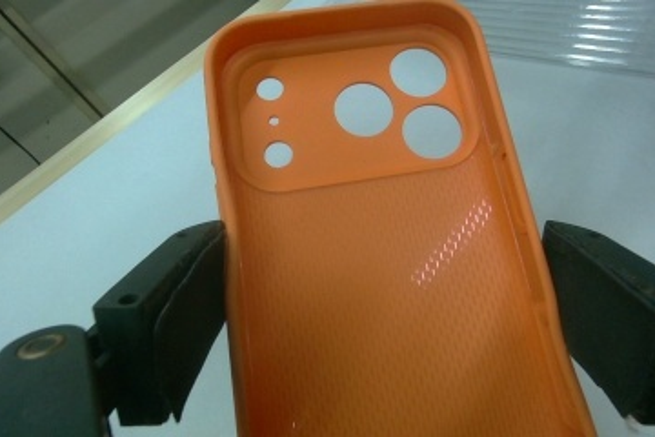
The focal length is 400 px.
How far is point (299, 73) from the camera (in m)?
0.103
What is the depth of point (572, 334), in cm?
8.0
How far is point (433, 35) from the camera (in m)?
0.105
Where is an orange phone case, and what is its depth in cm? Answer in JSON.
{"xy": [395, 341], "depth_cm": 8.7}
